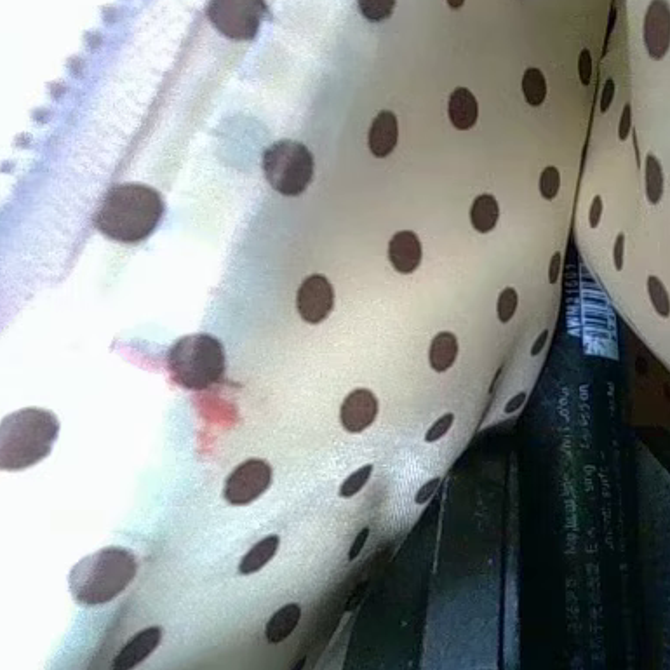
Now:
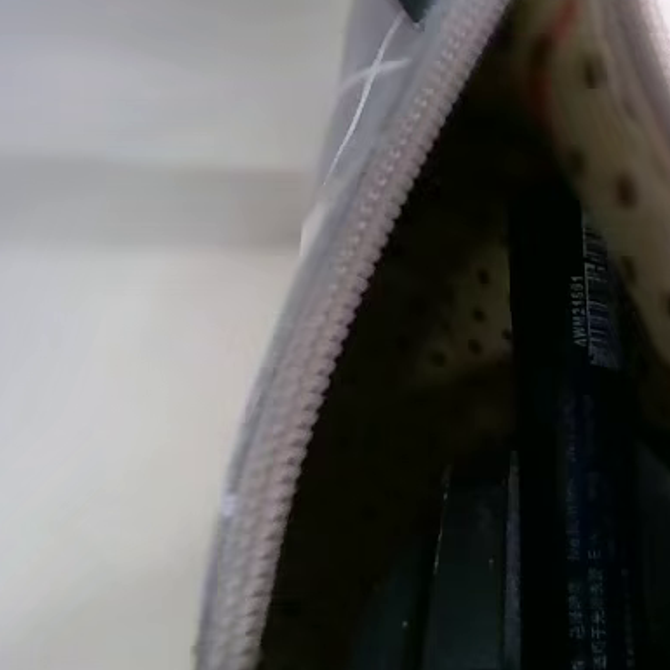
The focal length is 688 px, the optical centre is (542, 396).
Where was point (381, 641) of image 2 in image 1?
on the gripper
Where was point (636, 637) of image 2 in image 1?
on the gripper
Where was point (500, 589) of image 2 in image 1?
on the gripper
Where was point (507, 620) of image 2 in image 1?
on the gripper
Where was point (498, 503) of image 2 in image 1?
on the gripper
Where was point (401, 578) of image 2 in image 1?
on the gripper
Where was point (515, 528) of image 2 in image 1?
on the gripper
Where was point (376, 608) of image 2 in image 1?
on the gripper
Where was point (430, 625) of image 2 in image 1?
on the gripper
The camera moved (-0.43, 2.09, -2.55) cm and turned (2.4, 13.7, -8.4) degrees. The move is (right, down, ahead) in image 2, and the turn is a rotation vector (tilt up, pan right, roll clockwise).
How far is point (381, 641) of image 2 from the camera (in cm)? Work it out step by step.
Match in image 1: it moves with the camera, so can't triangulate
Estimated depth ≈ 6.2 cm
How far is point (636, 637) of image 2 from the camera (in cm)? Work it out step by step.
Match in image 1: it moves with the camera, so can't triangulate
Estimated depth ≈ 7.5 cm
